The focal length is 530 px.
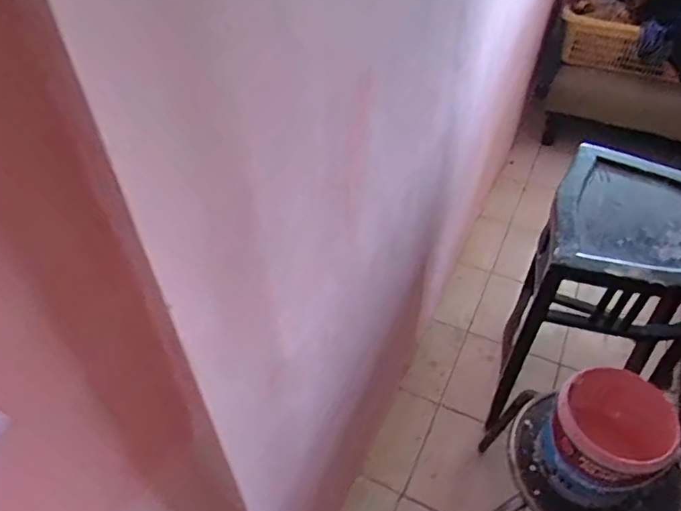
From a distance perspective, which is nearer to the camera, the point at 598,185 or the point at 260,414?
the point at 598,185

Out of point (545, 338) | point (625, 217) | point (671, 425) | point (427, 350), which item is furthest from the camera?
point (545, 338)

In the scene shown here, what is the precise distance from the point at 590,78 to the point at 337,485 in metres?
2.20

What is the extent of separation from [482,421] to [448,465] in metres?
0.18

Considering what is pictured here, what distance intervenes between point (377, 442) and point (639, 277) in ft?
2.86

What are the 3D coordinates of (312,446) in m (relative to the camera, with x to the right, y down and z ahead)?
(-0.081, 0.546, 1.498)

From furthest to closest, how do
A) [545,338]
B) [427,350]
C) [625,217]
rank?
[545,338] → [427,350] → [625,217]

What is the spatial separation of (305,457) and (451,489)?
0.43 meters

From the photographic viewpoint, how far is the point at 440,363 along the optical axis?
5.803 ft

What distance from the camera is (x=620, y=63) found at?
2.53 metres

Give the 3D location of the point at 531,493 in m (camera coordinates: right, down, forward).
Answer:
(0.363, 0.454, 1.000)

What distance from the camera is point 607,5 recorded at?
7.986 ft

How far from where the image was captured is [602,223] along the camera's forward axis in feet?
3.80

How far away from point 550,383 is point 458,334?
33.9 centimetres

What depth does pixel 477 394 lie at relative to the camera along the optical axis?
172.2 cm

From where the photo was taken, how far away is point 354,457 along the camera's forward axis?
152.2 centimetres

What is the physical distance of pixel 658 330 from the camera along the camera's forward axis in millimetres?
1136

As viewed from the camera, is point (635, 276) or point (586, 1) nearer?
point (635, 276)

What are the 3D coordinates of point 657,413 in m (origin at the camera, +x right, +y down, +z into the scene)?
(0.581, 0.290, 0.969)

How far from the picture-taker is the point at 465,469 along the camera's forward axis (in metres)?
1.56

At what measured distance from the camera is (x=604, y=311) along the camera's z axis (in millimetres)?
1141

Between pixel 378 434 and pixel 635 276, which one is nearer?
pixel 635 276

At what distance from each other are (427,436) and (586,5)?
2.06 metres
